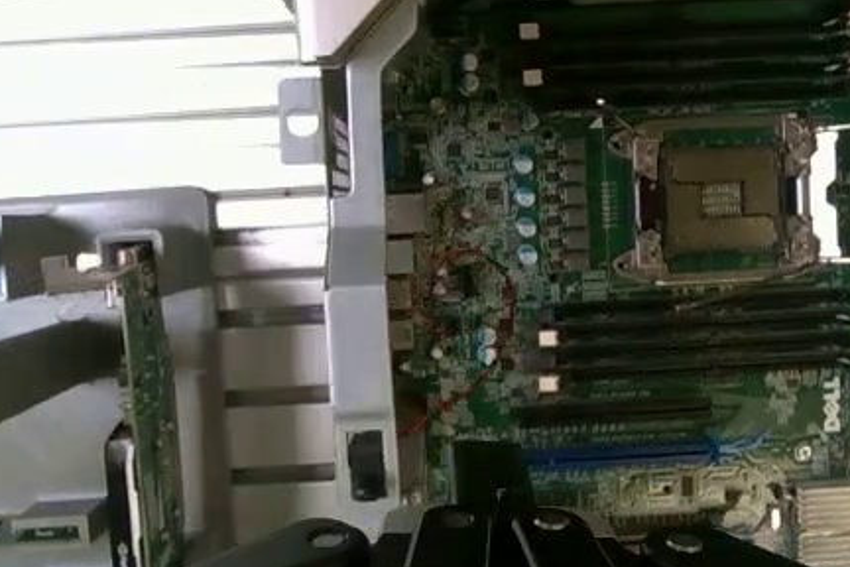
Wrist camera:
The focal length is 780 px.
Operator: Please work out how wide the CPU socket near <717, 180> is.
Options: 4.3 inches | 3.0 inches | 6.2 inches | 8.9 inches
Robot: 3.0 inches
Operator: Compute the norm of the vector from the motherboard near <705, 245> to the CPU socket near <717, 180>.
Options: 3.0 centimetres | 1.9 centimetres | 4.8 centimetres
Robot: 3.0 centimetres
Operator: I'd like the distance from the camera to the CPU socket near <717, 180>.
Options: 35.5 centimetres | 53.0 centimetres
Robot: 35.5 centimetres
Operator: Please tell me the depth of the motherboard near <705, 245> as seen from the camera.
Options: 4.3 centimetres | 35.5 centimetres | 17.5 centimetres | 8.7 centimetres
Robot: 35.5 centimetres
